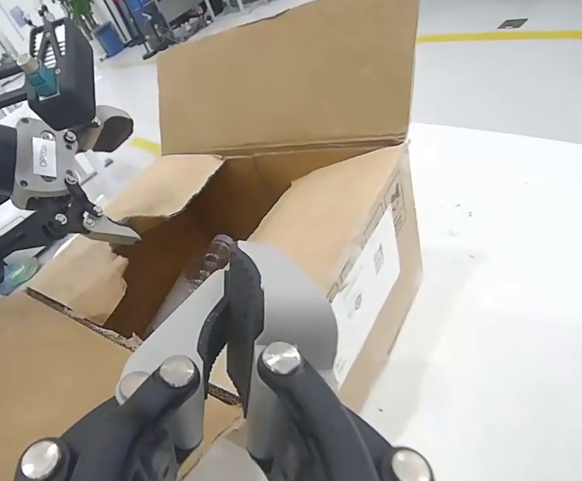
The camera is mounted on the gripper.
Is the surface at (x=462, y=303) more remote from the camera than the surface at (x=518, y=384)? Write 1 for yes and 0 for no.
1
How far are the surface at (x=462, y=303) and the box near (x=294, y=71) from each other (mm)? Just the number.
270
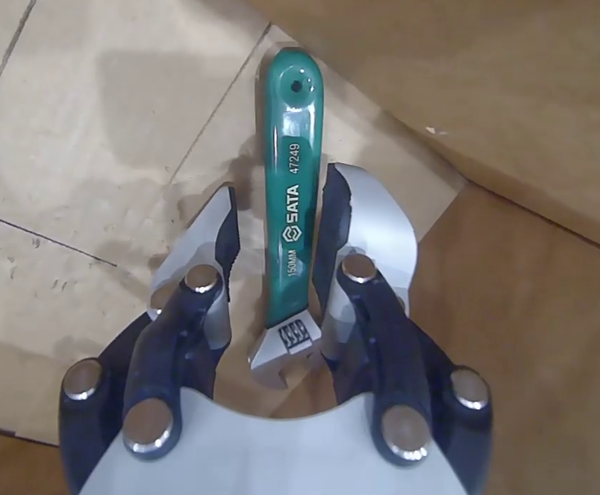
Is the surface at (x=192, y=281) more remote from the camera than the green-handled steel wrench near (x=290, y=146)? Write 1 for yes and 0 for no.
0
How far are the green-handled steel wrench near (x=290, y=146) and the surface at (x=192, y=281) from each other (mm)? Just the number.
62
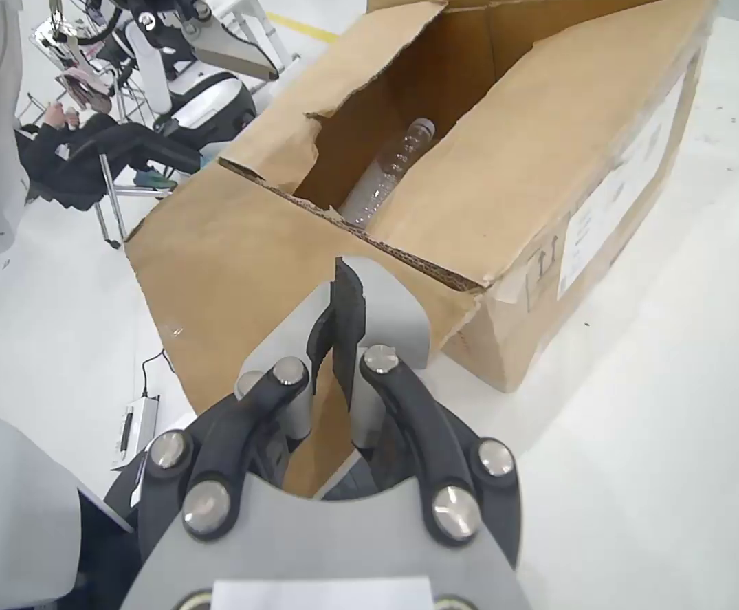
Is the surface at (x=186, y=161) more remote from the camera than the surface at (x=100, y=484)? Write 1 for yes and 0 for no.
1
How far are the surface at (x=100, y=484) and the surface at (x=63, y=155) from each other (mm)? Just the number.
1450
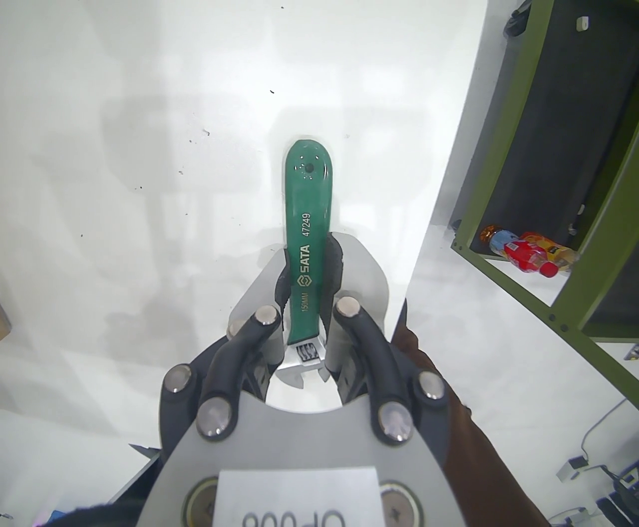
Is the surface at (x=456, y=178) more remote from the camera than the surface at (x=64, y=253)? Write 1 for yes and 0 for no.
1
How far are the surface at (x=410, y=261) and the wrench near (x=306, y=210) from each other (mm)? Just the number.
61
